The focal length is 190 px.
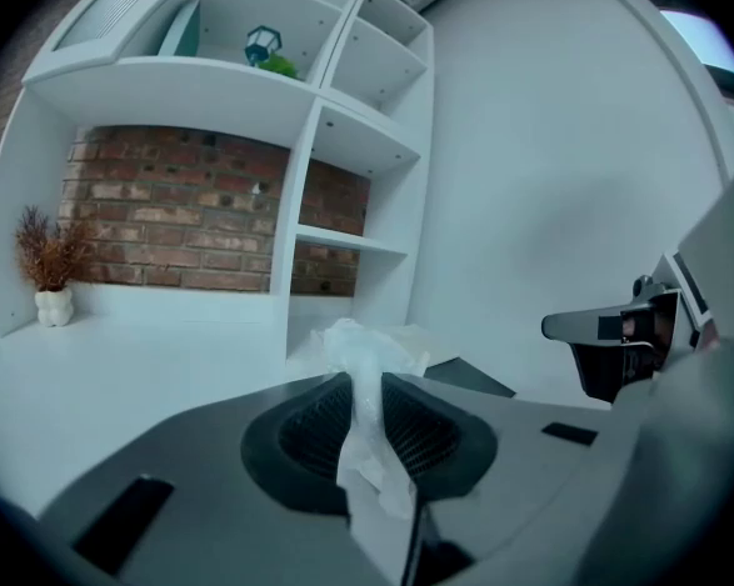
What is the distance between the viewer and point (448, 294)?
566 mm

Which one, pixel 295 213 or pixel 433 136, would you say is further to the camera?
pixel 433 136

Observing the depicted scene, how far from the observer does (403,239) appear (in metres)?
0.440

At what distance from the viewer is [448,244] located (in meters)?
0.564

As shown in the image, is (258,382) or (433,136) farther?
(433,136)

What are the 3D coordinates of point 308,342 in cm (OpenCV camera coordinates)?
(-13.2, 11.4, 40.9)

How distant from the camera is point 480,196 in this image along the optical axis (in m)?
0.466

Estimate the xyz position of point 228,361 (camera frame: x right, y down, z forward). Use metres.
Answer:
(-0.248, 0.127, 0.285)

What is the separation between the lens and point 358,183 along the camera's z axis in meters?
0.641

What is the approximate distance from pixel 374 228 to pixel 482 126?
0.499m

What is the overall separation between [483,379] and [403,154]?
1.649 feet

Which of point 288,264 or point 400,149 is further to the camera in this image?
point 400,149

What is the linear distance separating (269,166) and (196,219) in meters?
0.266

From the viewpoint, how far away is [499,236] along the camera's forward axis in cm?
43.5

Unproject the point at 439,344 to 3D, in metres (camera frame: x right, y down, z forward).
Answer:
(0.142, 0.102, 0.355)

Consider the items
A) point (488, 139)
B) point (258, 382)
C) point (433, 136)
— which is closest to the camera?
point (258, 382)

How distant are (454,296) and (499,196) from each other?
31.8cm

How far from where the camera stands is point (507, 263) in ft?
1.387

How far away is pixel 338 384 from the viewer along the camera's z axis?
0.286ft

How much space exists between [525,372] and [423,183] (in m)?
0.534

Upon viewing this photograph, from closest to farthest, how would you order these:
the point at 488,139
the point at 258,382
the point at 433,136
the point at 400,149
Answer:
the point at 258,382 → the point at 400,149 → the point at 488,139 → the point at 433,136

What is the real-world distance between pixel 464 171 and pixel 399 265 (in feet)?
1.301

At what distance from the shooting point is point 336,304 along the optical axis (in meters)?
0.603
